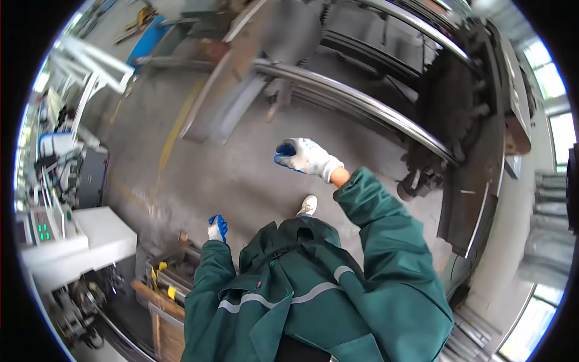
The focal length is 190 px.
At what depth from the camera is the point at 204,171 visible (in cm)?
130.2

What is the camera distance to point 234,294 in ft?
1.003

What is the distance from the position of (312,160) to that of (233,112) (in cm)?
34.5

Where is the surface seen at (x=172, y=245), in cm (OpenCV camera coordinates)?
(-109.3, 49.1, 127.7)

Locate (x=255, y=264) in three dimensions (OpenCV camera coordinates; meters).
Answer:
(-0.128, 0.222, 0.508)

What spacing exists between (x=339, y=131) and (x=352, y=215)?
100.9 centimetres

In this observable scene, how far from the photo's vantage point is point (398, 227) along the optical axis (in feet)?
1.029

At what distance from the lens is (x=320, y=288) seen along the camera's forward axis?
273 millimetres

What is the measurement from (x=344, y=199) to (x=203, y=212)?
1.291 m

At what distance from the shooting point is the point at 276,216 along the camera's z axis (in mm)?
1366

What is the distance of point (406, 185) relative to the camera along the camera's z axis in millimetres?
1085

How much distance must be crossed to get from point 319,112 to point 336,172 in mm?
1021

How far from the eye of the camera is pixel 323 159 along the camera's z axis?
0.381m

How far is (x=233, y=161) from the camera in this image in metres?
1.317

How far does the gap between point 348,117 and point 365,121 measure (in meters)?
0.129

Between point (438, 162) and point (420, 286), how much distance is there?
0.762m

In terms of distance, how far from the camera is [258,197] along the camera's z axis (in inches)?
52.87

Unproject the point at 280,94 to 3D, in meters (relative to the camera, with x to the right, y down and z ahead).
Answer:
(-0.083, -0.440, 0.781)
